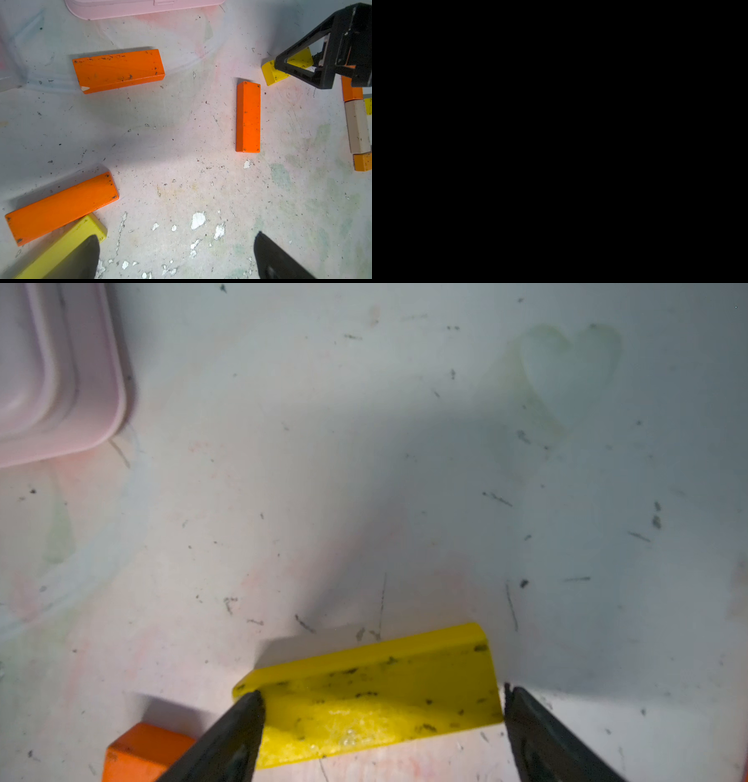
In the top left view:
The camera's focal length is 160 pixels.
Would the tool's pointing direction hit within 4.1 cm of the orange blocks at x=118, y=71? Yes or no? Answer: No.
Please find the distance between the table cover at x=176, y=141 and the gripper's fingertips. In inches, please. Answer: 4.5 in.
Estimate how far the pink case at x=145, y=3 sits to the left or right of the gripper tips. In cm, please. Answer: Left 3.3 cm.
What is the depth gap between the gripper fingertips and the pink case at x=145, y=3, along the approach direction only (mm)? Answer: 155 mm.
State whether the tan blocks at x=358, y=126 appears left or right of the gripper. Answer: Right.
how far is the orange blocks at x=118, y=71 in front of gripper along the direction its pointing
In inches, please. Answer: 4.7 in.
